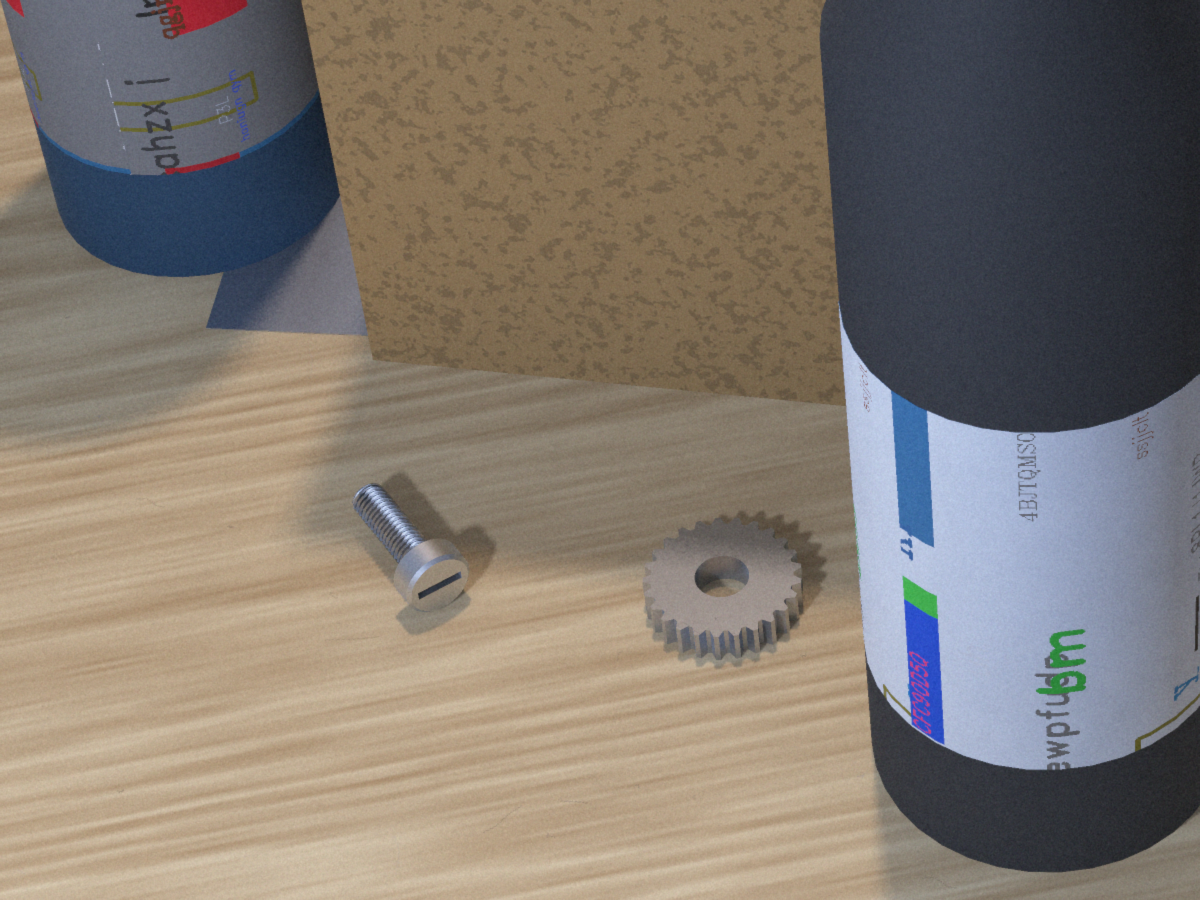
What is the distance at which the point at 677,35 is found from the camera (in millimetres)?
967

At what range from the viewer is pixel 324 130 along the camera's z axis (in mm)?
1110

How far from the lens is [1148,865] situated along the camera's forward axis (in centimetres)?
93.6

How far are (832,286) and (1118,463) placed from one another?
0.20 meters

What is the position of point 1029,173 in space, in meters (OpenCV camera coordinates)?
(0.086, -0.055, 0.771)

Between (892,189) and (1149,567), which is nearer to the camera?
(892,189)

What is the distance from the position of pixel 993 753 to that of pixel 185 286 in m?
0.32

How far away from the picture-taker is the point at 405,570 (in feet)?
3.29

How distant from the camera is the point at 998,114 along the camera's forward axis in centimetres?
76.7

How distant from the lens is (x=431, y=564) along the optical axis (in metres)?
1.00

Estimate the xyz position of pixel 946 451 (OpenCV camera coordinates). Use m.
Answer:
(0.075, 0.000, 0.838)

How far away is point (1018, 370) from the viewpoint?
0.81 meters

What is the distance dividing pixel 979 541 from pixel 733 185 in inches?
7.00

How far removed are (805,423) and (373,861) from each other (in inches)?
7.10

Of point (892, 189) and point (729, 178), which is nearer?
point (892, 189)

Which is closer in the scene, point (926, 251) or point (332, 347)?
point (926, 251)

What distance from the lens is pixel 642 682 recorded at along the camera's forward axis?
99.1 centimetres
